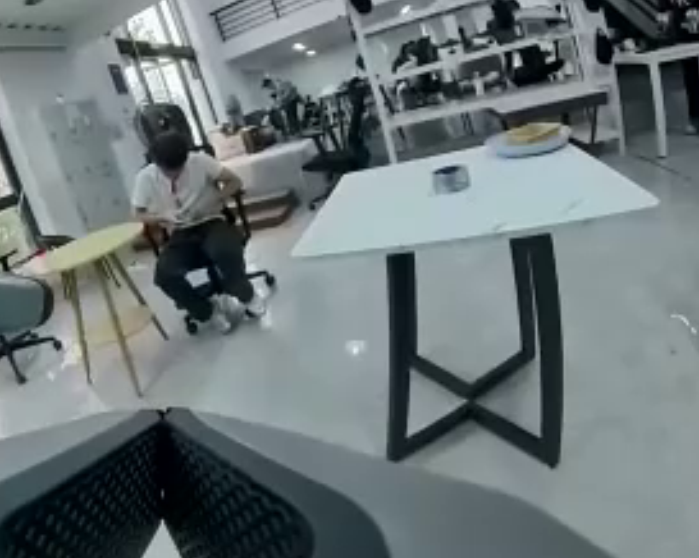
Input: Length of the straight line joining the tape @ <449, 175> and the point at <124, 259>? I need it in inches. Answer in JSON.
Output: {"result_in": 138.6}
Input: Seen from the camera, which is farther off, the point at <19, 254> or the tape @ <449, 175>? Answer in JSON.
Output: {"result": "point at <19, 254>"}
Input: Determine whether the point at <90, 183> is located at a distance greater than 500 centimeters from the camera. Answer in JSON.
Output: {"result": false}
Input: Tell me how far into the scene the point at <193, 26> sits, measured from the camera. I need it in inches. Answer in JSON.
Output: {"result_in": 208.5}
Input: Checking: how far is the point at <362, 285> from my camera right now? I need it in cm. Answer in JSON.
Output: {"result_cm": 230.3}
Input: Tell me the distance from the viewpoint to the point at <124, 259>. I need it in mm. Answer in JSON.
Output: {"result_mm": 3459}
